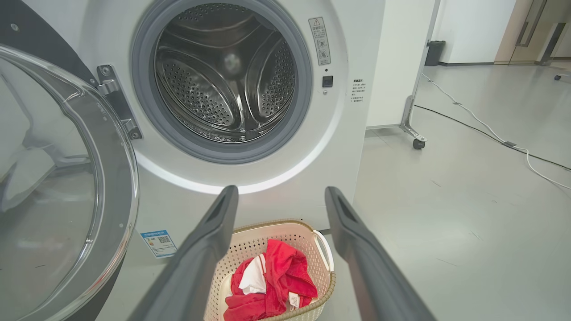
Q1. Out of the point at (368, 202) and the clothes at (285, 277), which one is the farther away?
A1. The more distant is the point at (368, 202).

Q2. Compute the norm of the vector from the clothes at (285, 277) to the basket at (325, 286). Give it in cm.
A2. Somewhere around 9.4 centimetres.

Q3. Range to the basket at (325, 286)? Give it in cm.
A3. Maybe 45.0 centimetres.

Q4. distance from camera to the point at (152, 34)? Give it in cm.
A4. Roughly 33.5 centimetres from the viewpoint.

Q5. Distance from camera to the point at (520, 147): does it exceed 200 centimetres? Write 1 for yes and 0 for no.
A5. 0

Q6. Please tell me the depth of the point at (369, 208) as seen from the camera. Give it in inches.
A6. Looks like 30.5 inches.

